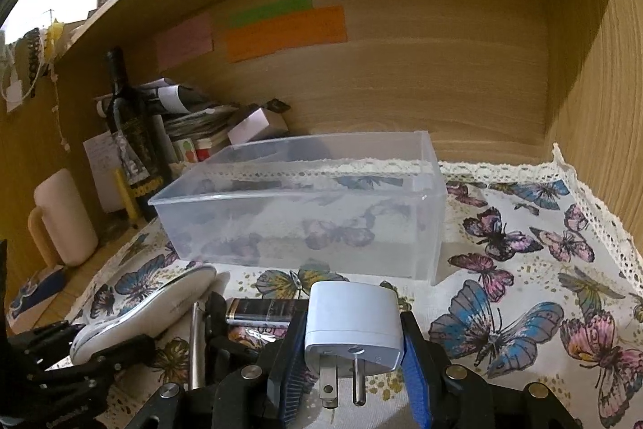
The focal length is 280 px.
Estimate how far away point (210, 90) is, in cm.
40.0
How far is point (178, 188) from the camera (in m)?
0.24
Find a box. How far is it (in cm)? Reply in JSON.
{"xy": [357, 204], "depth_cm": 17.7}
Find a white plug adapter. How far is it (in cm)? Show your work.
Pixel: (354, 334)
Edge pixels: (304, 344), (403, 344)
Size in pixels = 403 - 304 = 99 px
True size ≈ 3.6 cm
Depth = focal length · true size / size in pixels = 280 · 3.6 / 99 = 10.2 cm
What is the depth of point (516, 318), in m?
0.17
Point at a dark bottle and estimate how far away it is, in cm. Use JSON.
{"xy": [144, 163], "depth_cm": 30.7}
